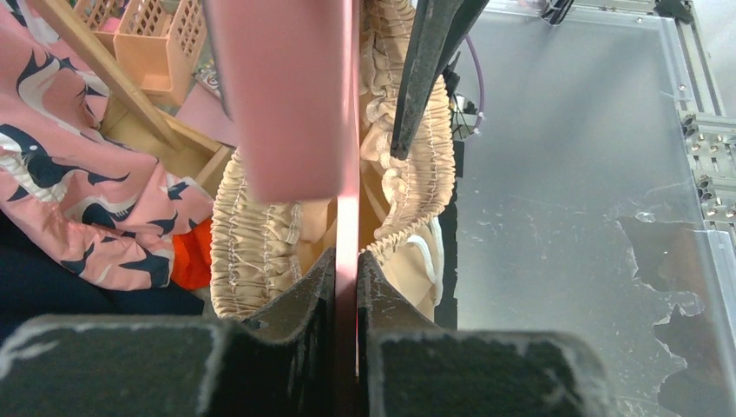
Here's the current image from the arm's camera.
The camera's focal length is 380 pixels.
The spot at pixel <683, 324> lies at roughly 516 millimetres from the camera.
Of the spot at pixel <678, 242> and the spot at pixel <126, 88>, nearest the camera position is the spot at pixel <126, 88>.
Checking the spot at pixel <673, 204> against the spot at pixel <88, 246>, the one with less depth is the spot at pixel <88, 246>.
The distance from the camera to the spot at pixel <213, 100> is 631 millimetres.
